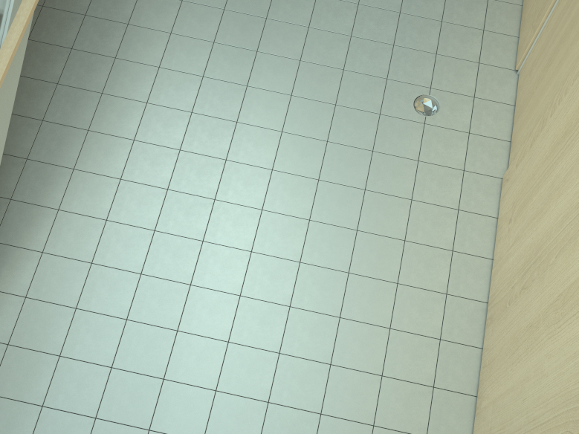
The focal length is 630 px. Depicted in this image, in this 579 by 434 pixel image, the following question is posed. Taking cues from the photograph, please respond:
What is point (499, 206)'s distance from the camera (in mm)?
4502

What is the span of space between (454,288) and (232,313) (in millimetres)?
1449

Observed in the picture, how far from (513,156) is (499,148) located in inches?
7.1

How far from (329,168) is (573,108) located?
1560mm

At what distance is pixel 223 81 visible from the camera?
4.89 meters

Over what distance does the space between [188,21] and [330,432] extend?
128 inches

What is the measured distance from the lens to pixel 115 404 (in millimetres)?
3554

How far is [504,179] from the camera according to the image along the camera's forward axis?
456cm

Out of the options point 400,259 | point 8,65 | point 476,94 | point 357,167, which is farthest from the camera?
point 476,94

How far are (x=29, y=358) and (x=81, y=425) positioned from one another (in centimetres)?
54

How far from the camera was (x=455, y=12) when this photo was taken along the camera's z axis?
5407mm

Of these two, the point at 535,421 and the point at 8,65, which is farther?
the point at 8,65

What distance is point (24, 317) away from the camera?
12.5ft

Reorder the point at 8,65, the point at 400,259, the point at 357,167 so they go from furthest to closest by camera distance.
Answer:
the point at 357,167
the point at 400,259
the point at 8,65

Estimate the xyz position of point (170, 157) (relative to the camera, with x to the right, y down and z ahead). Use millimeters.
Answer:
(-810, -388, 4513)

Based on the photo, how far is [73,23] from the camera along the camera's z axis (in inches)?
199

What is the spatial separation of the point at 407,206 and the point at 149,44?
2.23 m

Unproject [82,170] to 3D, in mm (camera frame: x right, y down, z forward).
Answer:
(-1384, -297, 4403)

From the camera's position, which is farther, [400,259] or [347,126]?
[347,126]

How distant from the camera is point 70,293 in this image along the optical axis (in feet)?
12.8

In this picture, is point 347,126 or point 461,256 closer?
point 461,256

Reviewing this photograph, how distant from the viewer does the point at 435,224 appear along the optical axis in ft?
14.4

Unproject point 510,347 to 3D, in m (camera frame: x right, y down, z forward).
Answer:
(1.21, 0.70, 3.43)
